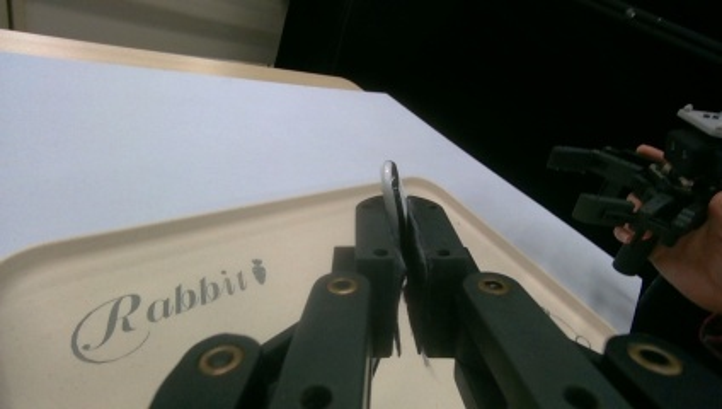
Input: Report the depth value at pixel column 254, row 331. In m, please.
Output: around 0.195 m
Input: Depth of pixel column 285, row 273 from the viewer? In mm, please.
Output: around 237 mm
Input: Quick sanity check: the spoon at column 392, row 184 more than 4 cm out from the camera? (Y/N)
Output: Y
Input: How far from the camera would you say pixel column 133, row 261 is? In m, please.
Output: around 0.197 m
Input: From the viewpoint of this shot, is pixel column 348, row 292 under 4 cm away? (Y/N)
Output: N
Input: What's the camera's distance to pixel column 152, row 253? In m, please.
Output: around 0.206 m
